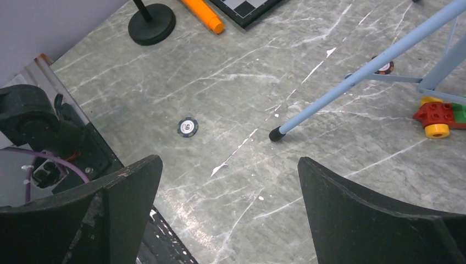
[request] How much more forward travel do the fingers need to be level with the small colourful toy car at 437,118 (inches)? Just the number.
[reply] 5.8
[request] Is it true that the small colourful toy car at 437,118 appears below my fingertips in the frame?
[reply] no
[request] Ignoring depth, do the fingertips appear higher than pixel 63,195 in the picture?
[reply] yes
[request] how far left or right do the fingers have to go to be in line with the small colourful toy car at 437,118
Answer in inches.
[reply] right by 11.3
